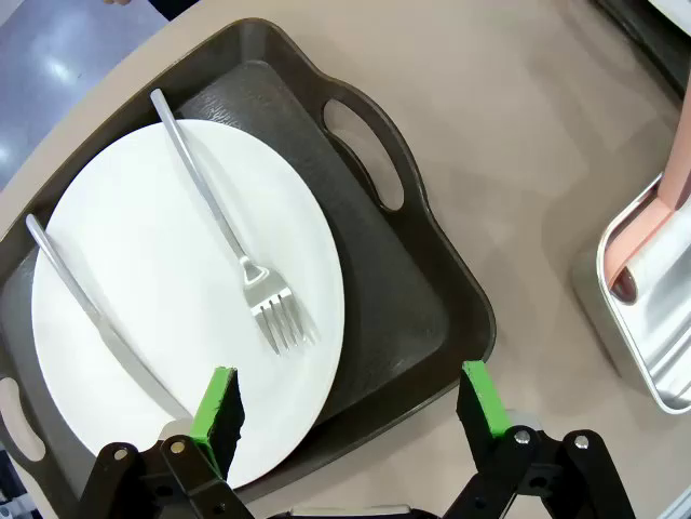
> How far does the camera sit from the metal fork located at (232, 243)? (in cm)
Looks like 23.0 cm.
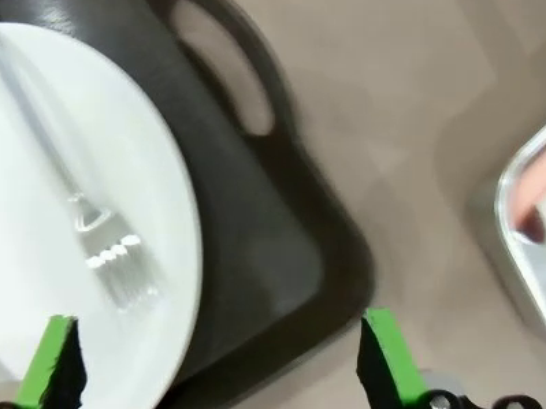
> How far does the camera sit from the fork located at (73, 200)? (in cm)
Looks like 23.3 cm.
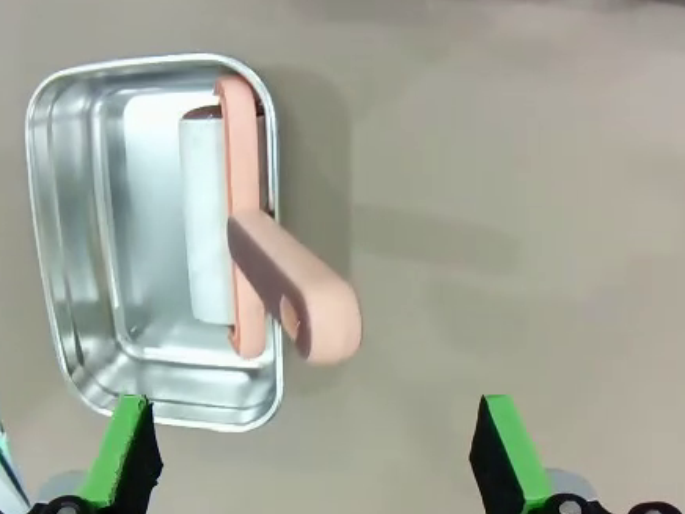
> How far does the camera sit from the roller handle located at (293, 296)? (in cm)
Looks like 16.4 cm.
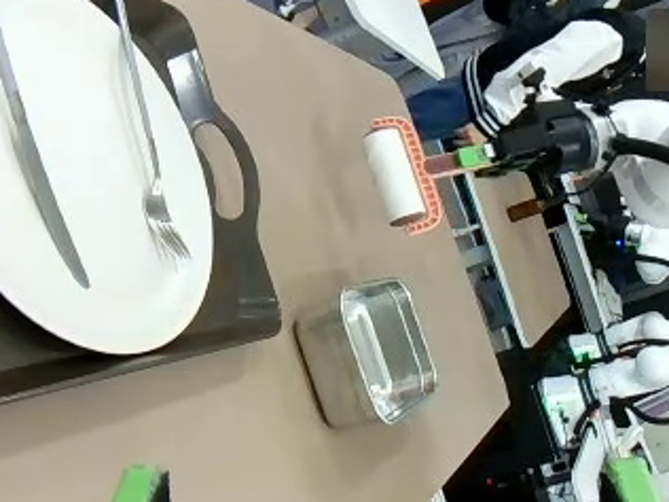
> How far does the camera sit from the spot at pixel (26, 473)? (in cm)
Looks like 36.4 cm.
